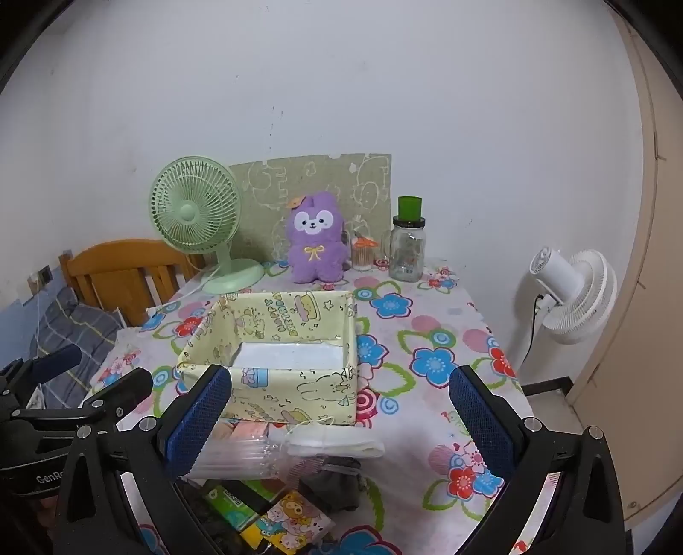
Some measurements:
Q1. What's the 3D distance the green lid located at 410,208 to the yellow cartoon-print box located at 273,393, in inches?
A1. Estimated: 17.4 in.

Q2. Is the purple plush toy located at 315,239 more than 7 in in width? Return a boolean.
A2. false

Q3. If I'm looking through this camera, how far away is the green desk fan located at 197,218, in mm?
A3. Somewhere near 453 mm.

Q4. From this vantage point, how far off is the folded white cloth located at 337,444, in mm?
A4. It's about 215 mm away.

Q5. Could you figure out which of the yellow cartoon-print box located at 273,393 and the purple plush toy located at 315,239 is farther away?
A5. the purple plush toy

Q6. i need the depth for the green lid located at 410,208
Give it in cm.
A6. Looks like 51.7 cm.

